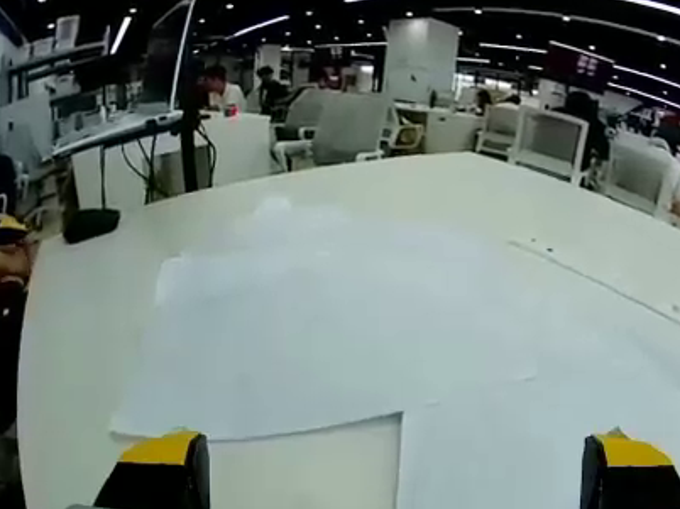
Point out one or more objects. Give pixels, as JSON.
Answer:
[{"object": "table", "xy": [73, 377]}]

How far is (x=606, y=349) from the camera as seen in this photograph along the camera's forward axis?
24.0cm

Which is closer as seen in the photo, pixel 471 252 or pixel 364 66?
pixel 471 252

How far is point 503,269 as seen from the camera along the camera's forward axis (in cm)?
36.8

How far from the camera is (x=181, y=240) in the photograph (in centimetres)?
42.3

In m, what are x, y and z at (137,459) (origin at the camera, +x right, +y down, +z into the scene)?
(-0.062, 0.057, 0.079)

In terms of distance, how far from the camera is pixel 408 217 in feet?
1.65

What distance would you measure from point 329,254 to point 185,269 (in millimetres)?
159

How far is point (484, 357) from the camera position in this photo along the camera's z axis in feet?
0.80

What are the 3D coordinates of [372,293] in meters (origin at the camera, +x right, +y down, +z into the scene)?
(0.030, 0.036, 0.323)

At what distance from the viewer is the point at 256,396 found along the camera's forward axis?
8.37 inches

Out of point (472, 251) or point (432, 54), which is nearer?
point (472, 251)

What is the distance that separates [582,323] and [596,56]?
299.8cm

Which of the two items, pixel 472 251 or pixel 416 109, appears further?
pixel 416 109

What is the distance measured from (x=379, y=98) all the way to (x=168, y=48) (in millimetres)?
1646

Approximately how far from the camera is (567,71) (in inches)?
85.24

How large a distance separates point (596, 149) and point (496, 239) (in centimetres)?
227.3

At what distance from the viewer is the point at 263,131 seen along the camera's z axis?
2.04m
